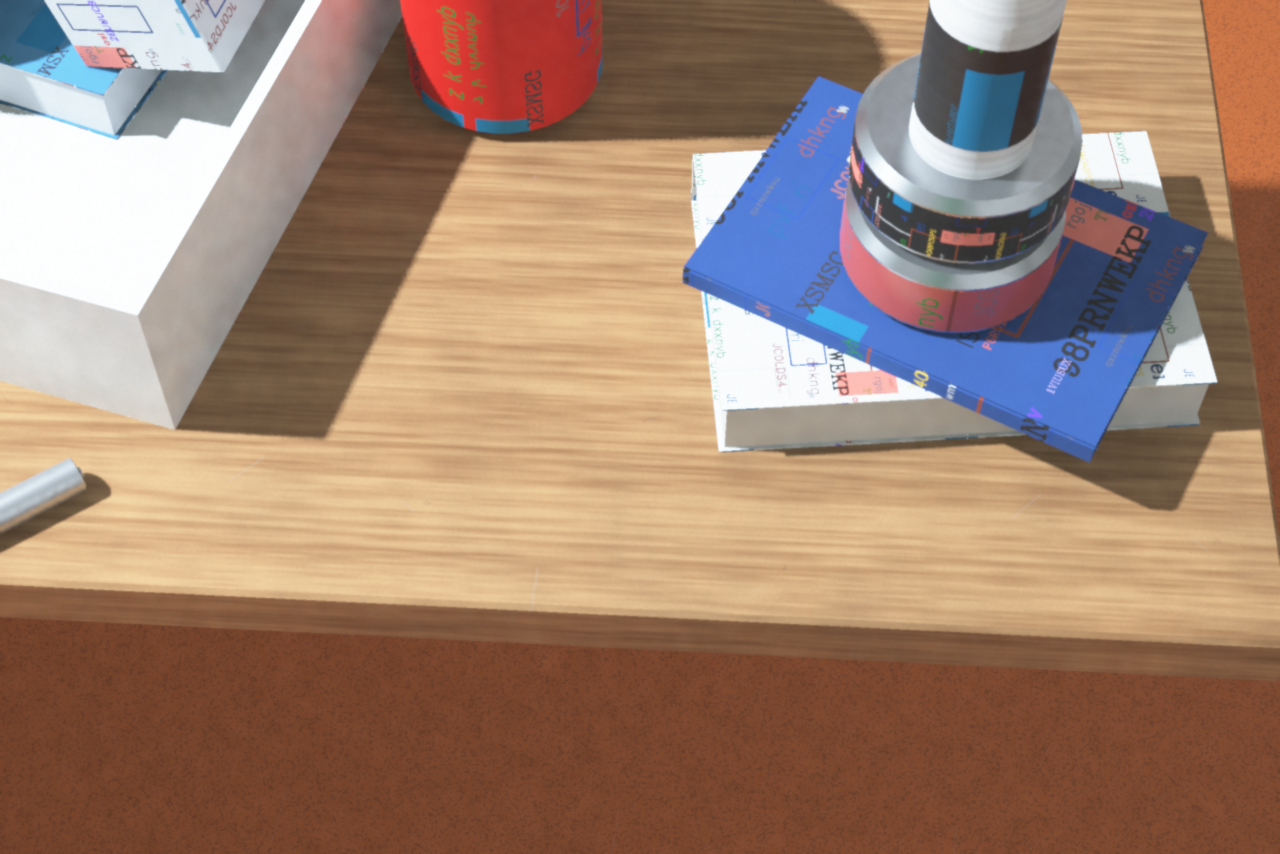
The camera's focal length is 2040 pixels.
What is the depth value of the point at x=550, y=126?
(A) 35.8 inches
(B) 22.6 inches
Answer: (A)
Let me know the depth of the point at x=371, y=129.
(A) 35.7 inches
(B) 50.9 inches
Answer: (A)
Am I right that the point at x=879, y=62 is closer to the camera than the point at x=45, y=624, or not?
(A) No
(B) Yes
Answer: (B)
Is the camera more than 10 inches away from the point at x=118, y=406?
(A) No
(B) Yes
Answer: (B)
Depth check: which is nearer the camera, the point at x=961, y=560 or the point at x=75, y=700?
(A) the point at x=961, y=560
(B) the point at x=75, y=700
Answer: (A)
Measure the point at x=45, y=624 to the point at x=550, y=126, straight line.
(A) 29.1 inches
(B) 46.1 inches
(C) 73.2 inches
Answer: (A)
